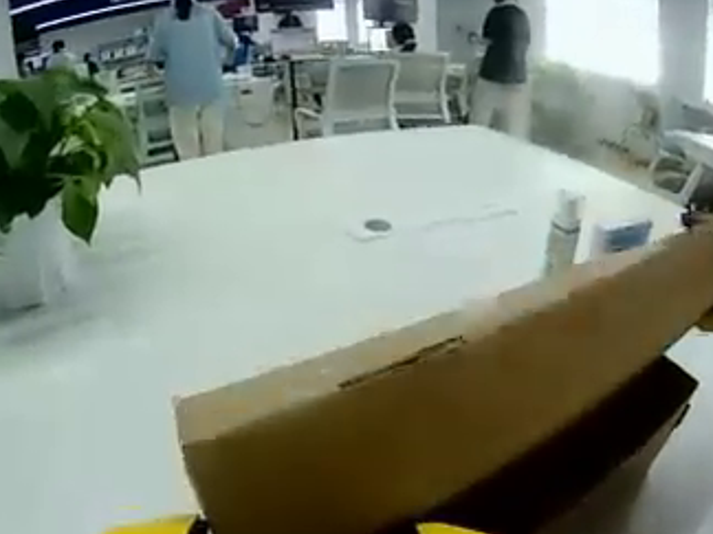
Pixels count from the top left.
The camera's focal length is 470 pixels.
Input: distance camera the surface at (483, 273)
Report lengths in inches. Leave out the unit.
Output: 21.6
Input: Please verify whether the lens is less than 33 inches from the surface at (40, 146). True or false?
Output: true
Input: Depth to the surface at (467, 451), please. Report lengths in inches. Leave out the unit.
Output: 4.4
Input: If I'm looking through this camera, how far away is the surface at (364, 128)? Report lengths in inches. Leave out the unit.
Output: 103.7
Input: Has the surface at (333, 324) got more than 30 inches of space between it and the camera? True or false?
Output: false
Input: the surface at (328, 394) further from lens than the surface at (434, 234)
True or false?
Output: false
